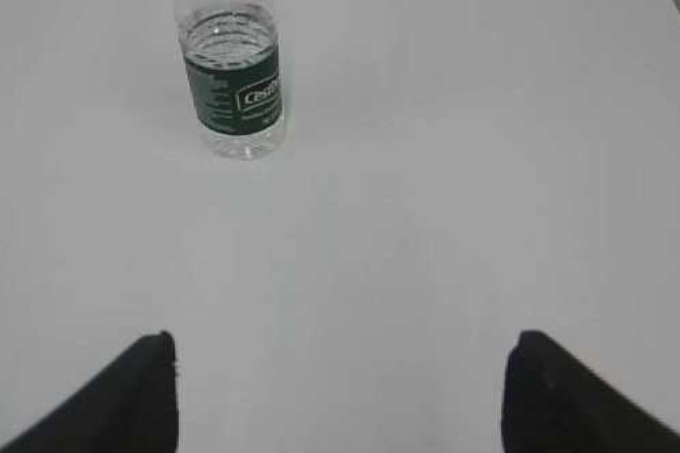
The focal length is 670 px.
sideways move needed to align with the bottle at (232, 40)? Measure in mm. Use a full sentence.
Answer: The off-center distance of the bottle at (232, 40) from the gripper centerline is 53 millimeters to the left.
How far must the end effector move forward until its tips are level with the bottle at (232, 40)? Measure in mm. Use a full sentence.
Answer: The approach depth from the fingertips to the bottle at (232, 40) is about 295 millimeters.
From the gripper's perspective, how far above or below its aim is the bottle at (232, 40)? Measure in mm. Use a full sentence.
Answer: The TCP, moving up or down in the tool frame to center on the bottle at (232, 40), needs to go 5 millimeters up.
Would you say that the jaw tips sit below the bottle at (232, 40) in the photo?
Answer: Yes.
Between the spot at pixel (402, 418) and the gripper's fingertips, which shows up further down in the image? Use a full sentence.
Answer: In the image, the spot at pixel (402, 418) appears further down.
